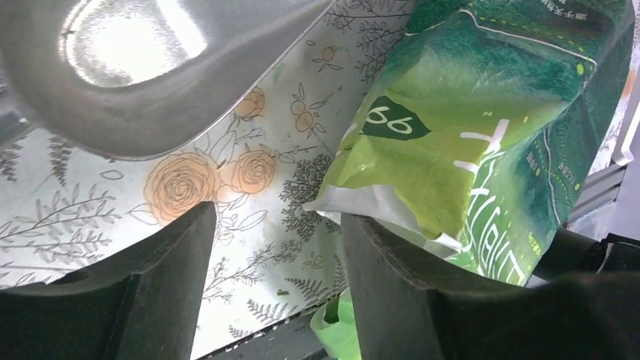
To line up with the metal scoop near (138, 40), the gripper must shift left.
In the left-right direction, the bag near (472, 140) is displaced from the claw by 3.0 in right.
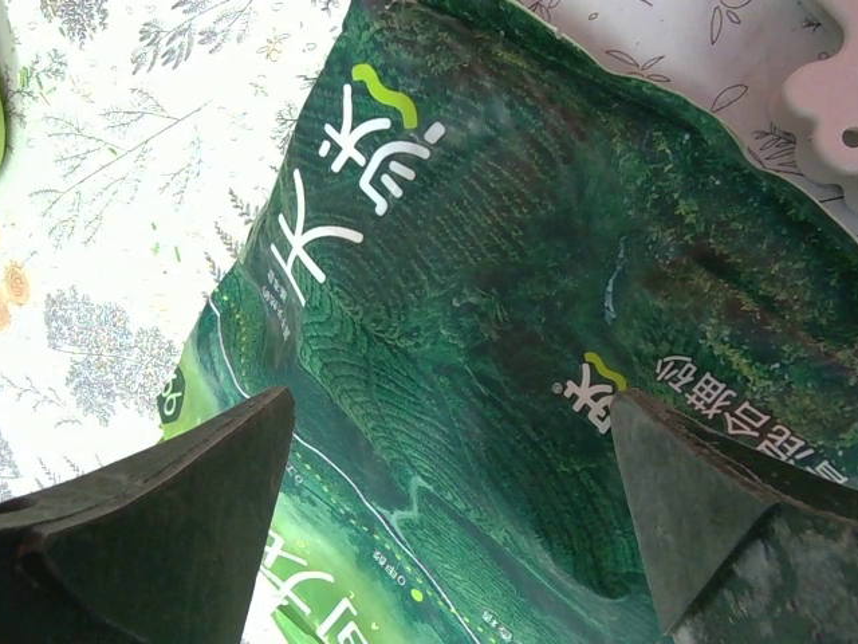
To line up with the green bag near (526, 248), the gripper must shift right.
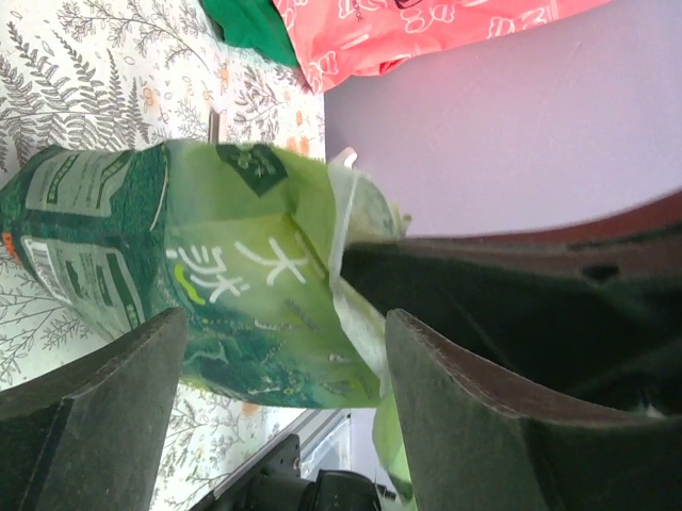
To line up with the green cloth near (252, 36), the gripper must shift left.
